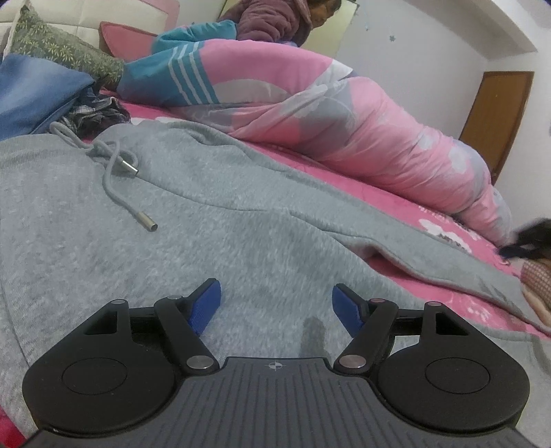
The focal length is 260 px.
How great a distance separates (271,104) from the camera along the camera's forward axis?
0.522 metres

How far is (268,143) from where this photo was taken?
56.0 cm

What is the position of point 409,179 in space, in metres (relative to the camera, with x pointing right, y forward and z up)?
(0.345, 0.607, 0.126)

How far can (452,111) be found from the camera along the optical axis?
6.788ft

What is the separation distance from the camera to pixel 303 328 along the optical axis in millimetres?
152

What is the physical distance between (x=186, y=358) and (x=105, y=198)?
0.174 meters

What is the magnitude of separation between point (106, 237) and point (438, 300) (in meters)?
0.337

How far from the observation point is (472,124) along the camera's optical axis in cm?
193.8

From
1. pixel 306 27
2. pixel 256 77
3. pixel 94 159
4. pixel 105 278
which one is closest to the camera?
pixel 105 278

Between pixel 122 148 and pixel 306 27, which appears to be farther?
pixel 306 27

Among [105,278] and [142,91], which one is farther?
[142,91]

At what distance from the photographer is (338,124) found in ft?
1.722

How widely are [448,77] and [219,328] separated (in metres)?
3.019

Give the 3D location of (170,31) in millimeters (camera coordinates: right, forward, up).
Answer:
(-311, 550, 574)

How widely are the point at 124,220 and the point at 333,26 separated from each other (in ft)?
7.331

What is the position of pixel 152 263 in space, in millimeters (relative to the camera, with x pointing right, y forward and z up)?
(-77, 146, -22)

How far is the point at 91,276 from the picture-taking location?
11.1cm

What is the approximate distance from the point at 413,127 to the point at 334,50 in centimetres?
160.2

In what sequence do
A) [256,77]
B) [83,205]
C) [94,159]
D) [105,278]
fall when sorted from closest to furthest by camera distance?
[105,278]
[83,205]
[94,159]
[256,77]

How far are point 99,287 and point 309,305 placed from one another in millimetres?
131

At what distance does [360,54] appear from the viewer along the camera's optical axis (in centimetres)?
197.3

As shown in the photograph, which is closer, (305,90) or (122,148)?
(122,148)

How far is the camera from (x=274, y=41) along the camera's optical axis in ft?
2.025
